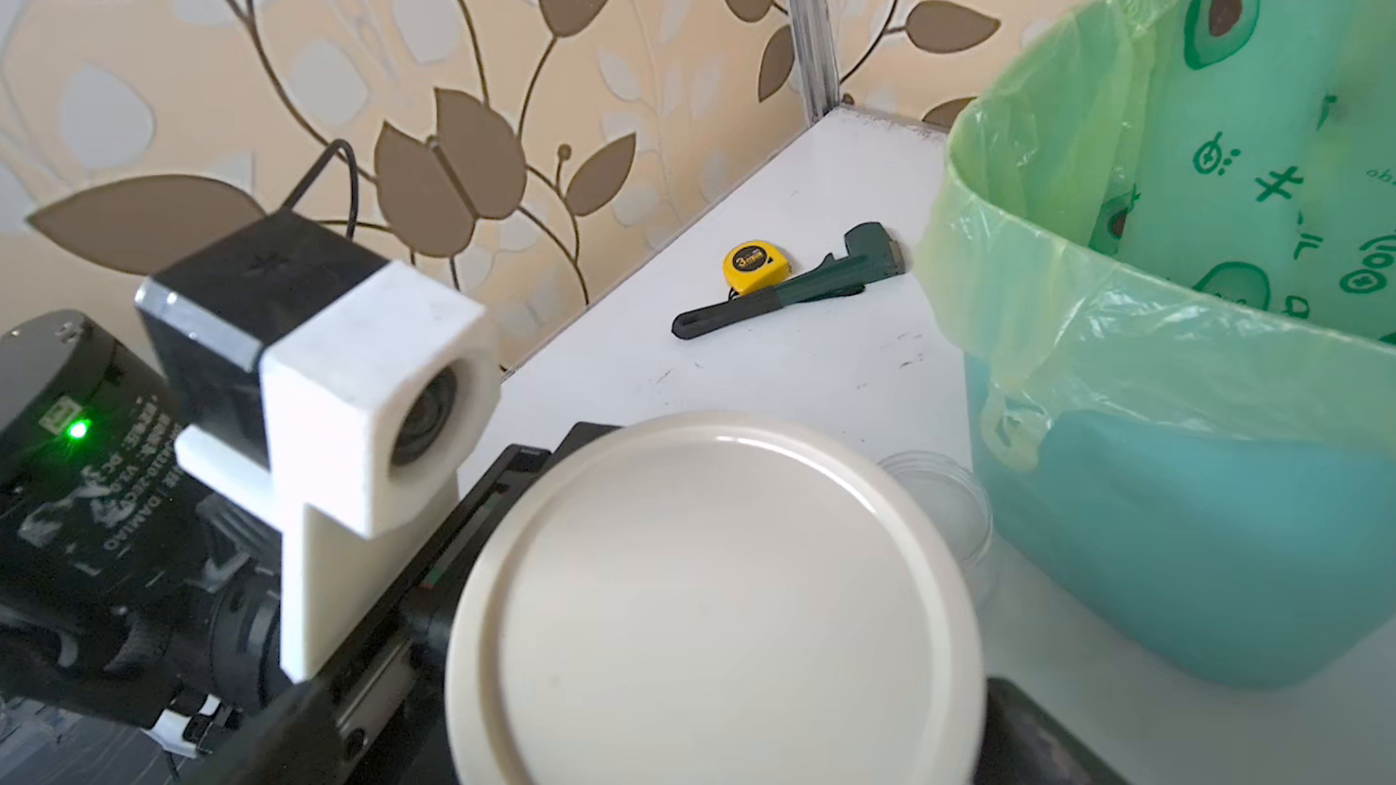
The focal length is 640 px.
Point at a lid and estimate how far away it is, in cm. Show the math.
Position in the image: (718, 681)
Opposite edges: (447, 674), (982, 671)
Span in pixels = sqrt((982 - 447)**2 + (674 - 671)**2) = 535 px
Real span ~ 8.0 cm
Distance from the camera = focal length * real span / span in pixels = 640 * 8.0 / 535 = 9.6 cm
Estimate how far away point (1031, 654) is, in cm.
37.0
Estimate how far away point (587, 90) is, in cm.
68.1
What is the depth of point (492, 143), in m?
0.649
